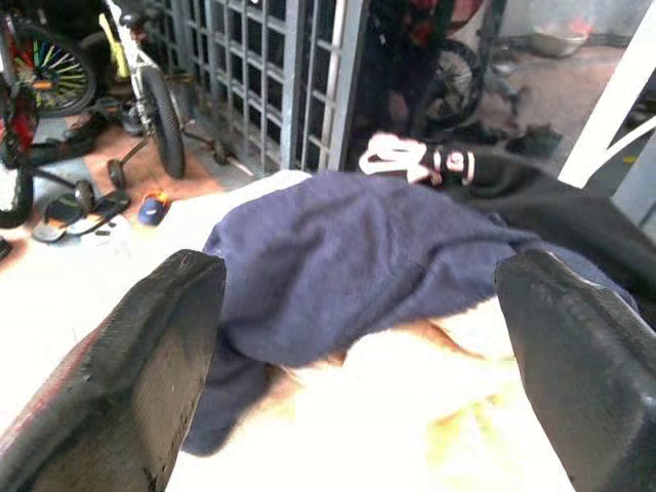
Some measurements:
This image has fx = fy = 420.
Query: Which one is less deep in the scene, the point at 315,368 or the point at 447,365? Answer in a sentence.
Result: The point at 315,368 and the point at 447,365 differ in depth, and the closer of them is the point at 447,365.
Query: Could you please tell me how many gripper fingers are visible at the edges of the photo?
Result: Two gripper fingers are visible.
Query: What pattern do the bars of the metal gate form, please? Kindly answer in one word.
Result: Grid
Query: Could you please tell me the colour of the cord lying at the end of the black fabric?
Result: Pale pinkish white
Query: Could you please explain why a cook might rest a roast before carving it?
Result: Resting lets the meat hold on to more of its juices when it is sliced.
